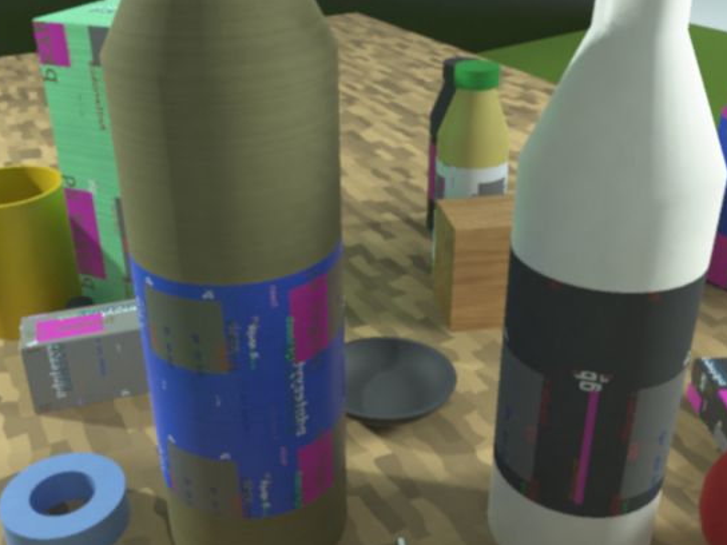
Estimate depth: the mug located at x=14, y=245. Answer in centimeters. Number only.
53.4
What's the depth to pixel x=262, y=131? Answer in centimeters. Number only.
28.6
Depth reading at pixel x=594, y=457? Answer in centimeters. Number only.
35.0
Give the 3D distance separating the mug located at x=14, y=245 and pixel x=286, y=39. Answer in centimeters. Number only.
32.6
Checking: how far is pixel x=79, y=520 from pixel x=594, y=457? Answer in centimeters. Number only.
23.4
Judging from the image, how far is pixel x=350, y=404 from pixel x=111, y=100? Answer in centimeters. Number only.
25.6
